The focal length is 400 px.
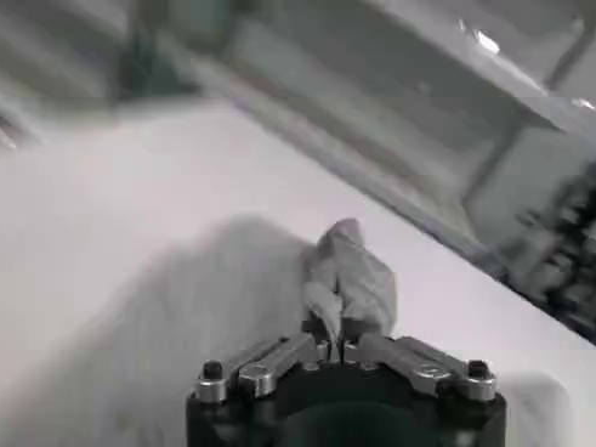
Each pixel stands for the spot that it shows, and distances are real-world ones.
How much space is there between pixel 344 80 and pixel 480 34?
1.402ft

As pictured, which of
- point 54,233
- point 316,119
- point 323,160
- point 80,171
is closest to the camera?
point 54,233

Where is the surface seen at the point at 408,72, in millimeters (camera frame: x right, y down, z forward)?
(345, -471, 1244)

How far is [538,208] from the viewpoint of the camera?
119.2cm

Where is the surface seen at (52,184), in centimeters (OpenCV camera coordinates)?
(-18.8, -3.0, 31.0)

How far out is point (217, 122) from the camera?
59.0cm

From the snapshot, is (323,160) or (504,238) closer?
(323,160)

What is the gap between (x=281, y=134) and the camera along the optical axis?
100.9 cm

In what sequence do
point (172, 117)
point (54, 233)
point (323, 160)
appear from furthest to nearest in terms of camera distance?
point (323, 160) → point (172, 117) → point (54, 233)

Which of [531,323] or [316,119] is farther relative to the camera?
[316,119]

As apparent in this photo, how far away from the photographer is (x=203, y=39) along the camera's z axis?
3.608 feet

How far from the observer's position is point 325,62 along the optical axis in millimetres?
1270

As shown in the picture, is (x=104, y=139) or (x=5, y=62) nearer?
(x=104, y=139)

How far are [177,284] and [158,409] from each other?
0.10m

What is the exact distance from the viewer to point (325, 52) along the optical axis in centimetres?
125.9

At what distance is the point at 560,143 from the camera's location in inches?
44.00

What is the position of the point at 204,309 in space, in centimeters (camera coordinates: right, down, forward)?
(-6.7, 6.1, 28.7)

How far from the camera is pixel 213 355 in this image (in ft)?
0.85

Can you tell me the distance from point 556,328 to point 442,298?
0.927ft

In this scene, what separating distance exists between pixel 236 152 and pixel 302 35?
873 mm

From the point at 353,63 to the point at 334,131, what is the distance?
10.07 inches

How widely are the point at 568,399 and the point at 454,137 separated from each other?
982 mm

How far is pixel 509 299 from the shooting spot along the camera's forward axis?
629mm
